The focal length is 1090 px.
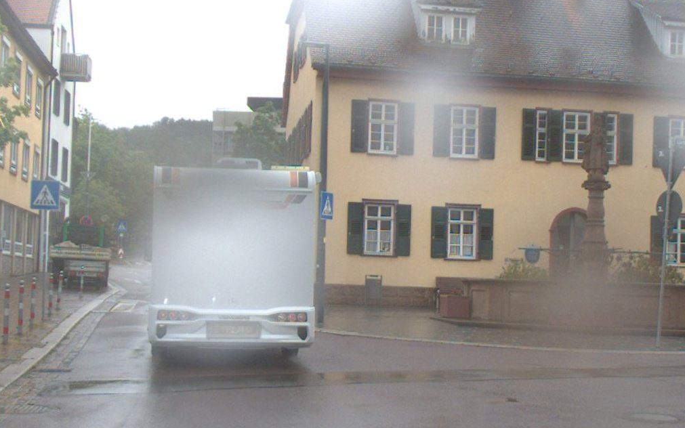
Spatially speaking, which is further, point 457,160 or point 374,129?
point 374,129

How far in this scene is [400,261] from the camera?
113ft

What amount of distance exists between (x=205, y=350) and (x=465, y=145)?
21656mm

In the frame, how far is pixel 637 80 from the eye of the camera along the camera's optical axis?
116 ft

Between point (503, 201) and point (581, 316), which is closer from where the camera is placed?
point (581, 316)

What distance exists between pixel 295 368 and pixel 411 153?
67.5ft

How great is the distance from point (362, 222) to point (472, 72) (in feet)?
18.6

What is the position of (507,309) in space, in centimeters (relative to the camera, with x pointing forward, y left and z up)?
(2458, -372, -204)

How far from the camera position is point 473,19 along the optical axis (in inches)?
1429

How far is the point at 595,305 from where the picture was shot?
2278 centimetres

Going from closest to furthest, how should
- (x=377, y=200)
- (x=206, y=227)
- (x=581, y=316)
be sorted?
1. (x=206, y=227)
2. (x=581, y=316)
3. (x=377, y=200)

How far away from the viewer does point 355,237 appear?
34188mm

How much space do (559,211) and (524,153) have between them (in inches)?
83.9

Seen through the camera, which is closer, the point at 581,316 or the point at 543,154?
the point at 581,316

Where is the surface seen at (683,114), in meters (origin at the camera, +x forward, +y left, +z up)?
(35.88, -11.14, 3.11)

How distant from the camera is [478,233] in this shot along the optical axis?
3482cm

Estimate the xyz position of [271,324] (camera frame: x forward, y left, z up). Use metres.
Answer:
(14.45, 0.94, -1.39)

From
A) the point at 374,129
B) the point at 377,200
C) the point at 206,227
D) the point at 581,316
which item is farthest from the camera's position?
the point at 374,129

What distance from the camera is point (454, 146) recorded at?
34859mm

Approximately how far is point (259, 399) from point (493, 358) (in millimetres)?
6110

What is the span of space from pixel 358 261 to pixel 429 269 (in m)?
2.26

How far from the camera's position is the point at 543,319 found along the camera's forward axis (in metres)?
24.0

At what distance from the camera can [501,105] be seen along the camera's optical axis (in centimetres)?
3507
